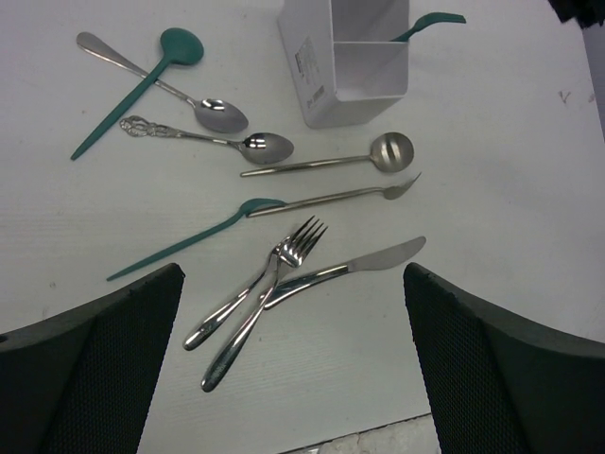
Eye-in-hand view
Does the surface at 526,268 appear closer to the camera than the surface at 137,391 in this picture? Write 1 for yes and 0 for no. 0
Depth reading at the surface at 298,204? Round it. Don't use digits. thirty-nine centimetres
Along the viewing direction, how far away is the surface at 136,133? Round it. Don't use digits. thirty-four centimetres
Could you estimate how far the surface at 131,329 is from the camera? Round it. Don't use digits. eleven centimetres
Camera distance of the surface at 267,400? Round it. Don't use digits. thirty-five centimetres
